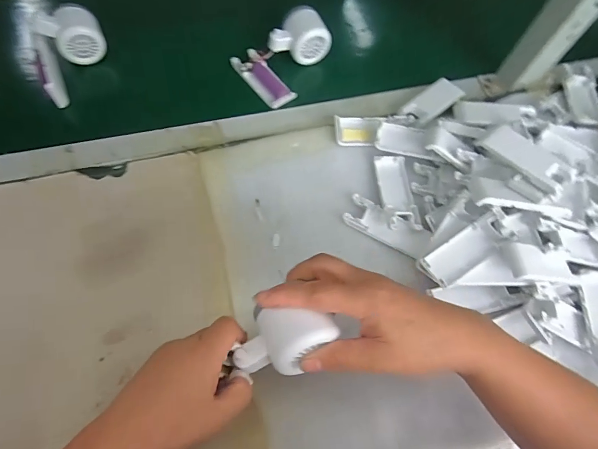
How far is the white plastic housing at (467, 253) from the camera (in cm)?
39.6
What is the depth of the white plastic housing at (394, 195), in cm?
44.3
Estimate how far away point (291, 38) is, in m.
0.483
